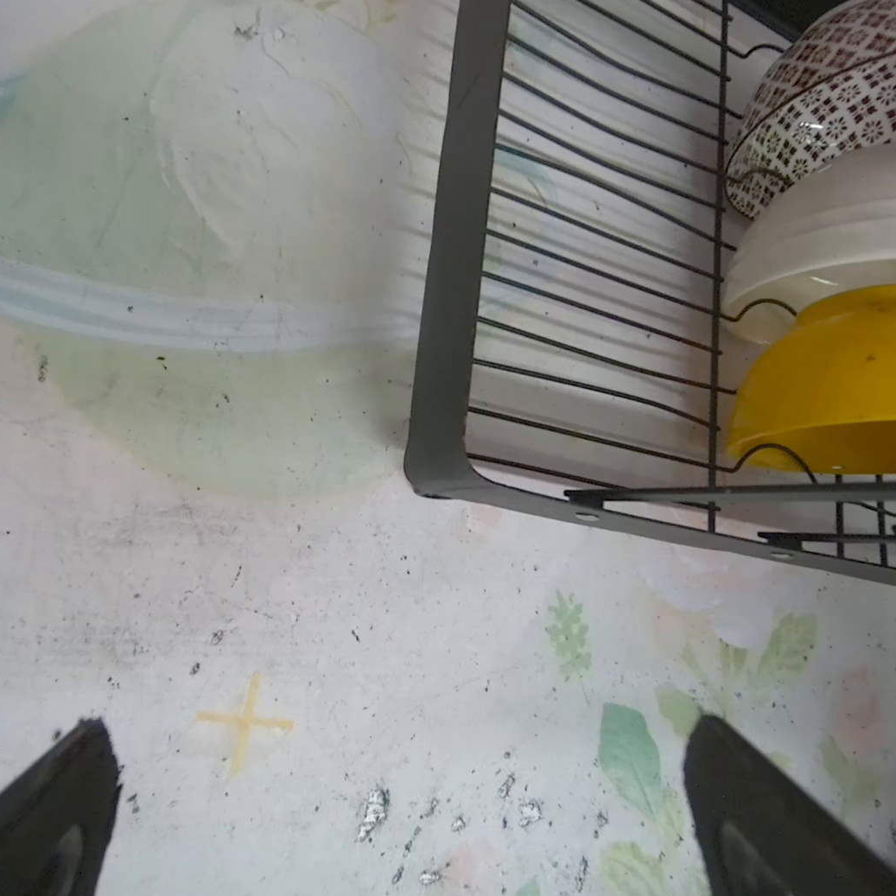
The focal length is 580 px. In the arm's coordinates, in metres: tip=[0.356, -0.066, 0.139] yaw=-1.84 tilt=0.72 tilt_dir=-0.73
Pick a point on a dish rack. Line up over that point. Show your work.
Dish rack: pixel (628, 27)
Where the gripper would land: (270, 635)
Offset right in the image ≈ 0.172 m
Offset up in the image ≈ 0.274 m
Image right, in the arm's axes = (cos(yaw), sin(yaw)) = (cos(-1.84), sin(-1.84)) = (-0.266, -0.964)
Image up, in the arm's axes = (-sin(yaw), cos(yaw)) = (0.964, -0.266)
Move = offset right × image right + offset up × image up = 0.172 × (-0.266, -0.964) + 0.274 × (0.964, -0.266) = (0.218, -0.239) m
Goal = tip + move = (0.356, -0.066) + (0.218, -0.239) = (0.574, -0.305) m
Distance to move = √(0.218² + (-0.239)²) = 0.323 m
Lined up before the move (within 0.02 m)? 0.323 ≥ 0.02, so no
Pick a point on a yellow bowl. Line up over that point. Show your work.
Yellow bowl: pixel (893, 384)
Where the gripper would land: (270, 635)
Offset right in the image ≈ 0.206 m
Offset up in the image ≈ 0.082 m
Image right, in the arm's axes = (cos(yaw), sin(yaw)) = (cos(-1.84), sin(-1.84)) = (-0.266, -0.964)
Image up, in the arm's axes = (-sin(yaw), cos(yaw)) = (0.964, -0.266)
Move = offset right × image right + offset up × image up = 0.206 × (-0.266, -0.964) + 0.082 × (0.964, -0.266) = (0.024, -0.220) m
Goal = tip + move = (0.356, -0.066) + (0.024, -0.220) = (0.380, -0.286) m
Distance to move = √(0.024² + (-0.220)²) = 0.221 m
Lined up before the move (within 0.02 m)? 0.221 ≥ 0.02, so no
